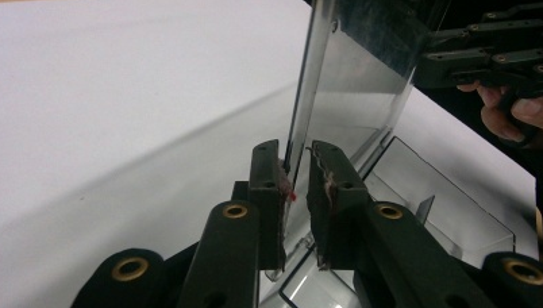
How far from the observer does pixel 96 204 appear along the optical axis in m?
0.169

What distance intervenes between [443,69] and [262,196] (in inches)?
7.24

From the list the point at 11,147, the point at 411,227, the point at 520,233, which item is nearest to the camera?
the point at 411,227

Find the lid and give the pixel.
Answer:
(358, 69)

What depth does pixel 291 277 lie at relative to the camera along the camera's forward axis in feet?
0.606

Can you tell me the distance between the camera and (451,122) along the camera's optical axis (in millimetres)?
432

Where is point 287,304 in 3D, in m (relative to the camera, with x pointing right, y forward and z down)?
(0.009, 0.172, 0.089)

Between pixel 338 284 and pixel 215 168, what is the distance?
0.117 m

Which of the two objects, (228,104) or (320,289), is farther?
(228,104)

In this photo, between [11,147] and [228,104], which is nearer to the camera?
[11,147]

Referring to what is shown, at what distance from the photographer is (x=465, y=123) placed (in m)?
0.448

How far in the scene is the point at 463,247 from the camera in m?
0.257

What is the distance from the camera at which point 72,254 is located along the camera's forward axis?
0.149 m

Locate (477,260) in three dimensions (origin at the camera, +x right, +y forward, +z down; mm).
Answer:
(179, 254, 92)

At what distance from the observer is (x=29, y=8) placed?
248 mm

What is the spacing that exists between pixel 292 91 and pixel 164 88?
13.5 centimetres

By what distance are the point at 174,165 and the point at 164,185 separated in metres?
0.018

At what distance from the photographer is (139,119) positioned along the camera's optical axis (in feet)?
0.719
